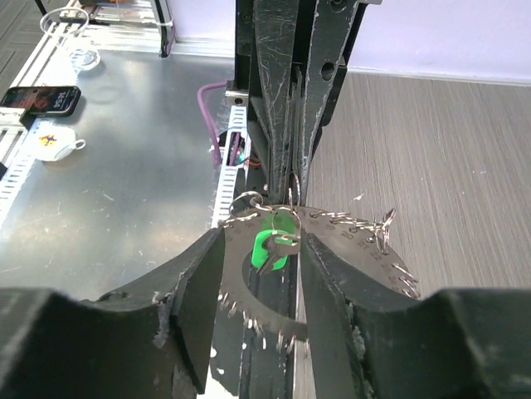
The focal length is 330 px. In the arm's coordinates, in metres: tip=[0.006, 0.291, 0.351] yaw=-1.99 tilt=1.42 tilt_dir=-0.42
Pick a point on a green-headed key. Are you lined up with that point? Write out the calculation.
Green-headed key: at (260, 247)
Going straight down, the gripper lands at: (260, 271)
Gap right in the picture ≈ 0.000 m
Gap up in the picture ≈ 0.011 m
Picture right, in the arm's axes = (cos(yaw), sin(yaw)) = (cos(-1.99), sin(-1.99)) = (-0.407, -0.913)
Picture up, in the arm's axes = (-sin(yaw), cos(yaw)) = (0.913, -0.407)
Move = gap right * picture right + gap up * picture up = 0.000 * (-0.407, -0.913) + 0.011 * (0.913, -0.407) = (0.010, -0.004) m
Goal = tip + move = (0.006, 0.291) + (0.010, -0.004) = (0.016, 0.287) m
Distance to move = sqrt(0.010^2 + (-0.004)^2) = 0.011 m
Lined up (within 0.02 m)? 0.011 < 0.02, so yes
